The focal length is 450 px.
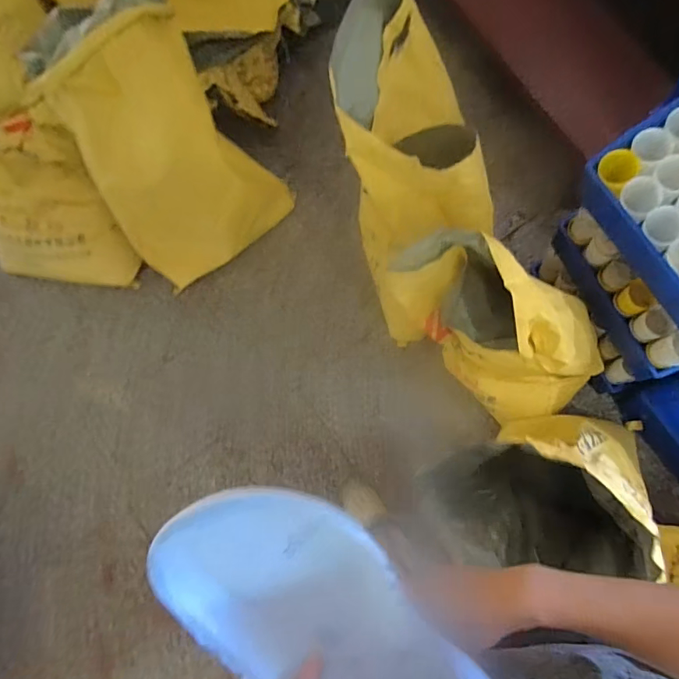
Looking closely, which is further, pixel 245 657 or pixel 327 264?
pixel 327 264

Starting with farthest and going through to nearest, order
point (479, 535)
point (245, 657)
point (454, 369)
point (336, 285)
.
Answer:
point (336, 285), point (454, 369), point (479, 535), point (245, 657)

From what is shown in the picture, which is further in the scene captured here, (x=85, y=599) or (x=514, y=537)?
(x=85, y=599)

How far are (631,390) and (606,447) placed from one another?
0.24 m

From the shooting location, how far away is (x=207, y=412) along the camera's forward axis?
1.37 meters

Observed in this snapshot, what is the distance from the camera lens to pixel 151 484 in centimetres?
133.2

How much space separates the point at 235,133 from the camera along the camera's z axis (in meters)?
1.62

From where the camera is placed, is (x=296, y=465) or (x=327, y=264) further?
(x=327, y=264)

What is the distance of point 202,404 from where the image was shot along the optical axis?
1.38 meters

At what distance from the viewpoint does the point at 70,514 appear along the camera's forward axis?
1392mm

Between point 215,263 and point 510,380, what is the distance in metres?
0.94

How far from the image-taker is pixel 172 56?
1.22 metres

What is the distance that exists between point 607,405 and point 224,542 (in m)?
1.16

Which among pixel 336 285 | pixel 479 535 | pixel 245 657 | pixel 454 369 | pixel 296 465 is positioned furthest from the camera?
pixel 336 285

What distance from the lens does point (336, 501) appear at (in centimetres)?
120.2

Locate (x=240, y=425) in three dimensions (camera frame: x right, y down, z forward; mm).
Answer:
(-286, 260, 1341)

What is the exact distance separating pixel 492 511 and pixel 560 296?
0.42m

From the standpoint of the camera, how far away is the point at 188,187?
4.387 ft

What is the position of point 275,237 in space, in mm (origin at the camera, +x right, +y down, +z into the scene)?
(-191, -305, 1489)

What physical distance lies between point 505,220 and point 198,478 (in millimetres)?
1186

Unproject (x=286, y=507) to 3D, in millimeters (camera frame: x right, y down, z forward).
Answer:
(-38, 122, 319)

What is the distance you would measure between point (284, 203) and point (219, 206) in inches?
8.14

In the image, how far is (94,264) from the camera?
5.106 ft
